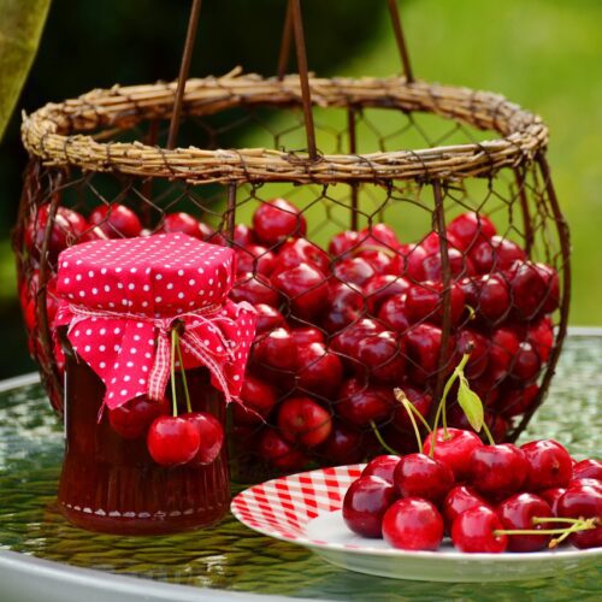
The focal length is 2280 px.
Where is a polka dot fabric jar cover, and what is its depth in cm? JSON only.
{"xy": [149, 308], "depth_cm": 95.2}
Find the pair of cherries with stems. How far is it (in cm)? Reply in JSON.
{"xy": [183, 428], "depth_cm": 95.0}
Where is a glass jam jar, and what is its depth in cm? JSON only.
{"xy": [129, 467], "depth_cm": 97.9}
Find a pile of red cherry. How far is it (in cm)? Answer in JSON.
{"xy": [353, 325], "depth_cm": 104.2}
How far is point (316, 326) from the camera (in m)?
1.044
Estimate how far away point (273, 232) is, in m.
1.136
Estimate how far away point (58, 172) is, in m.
1.066
